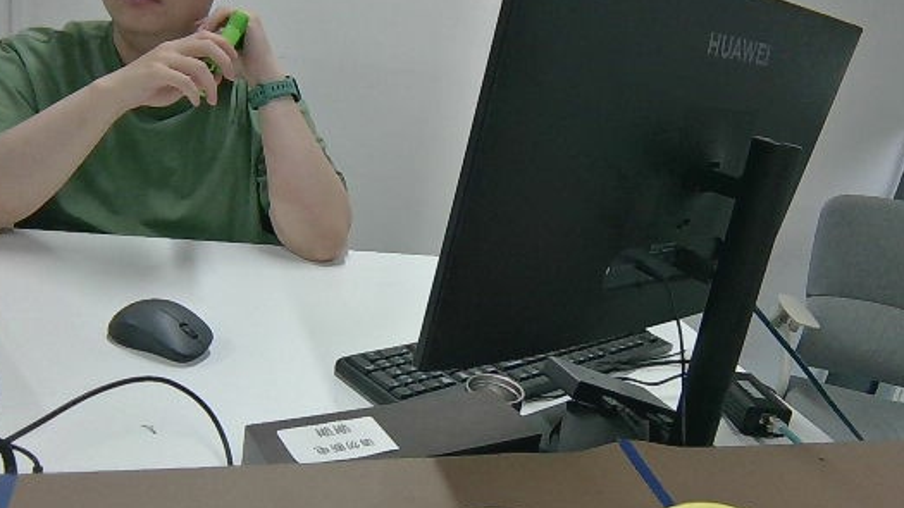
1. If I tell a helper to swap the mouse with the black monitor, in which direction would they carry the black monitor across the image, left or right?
left
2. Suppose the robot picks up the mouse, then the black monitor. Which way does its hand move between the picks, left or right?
right
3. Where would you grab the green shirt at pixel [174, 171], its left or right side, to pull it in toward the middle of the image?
right
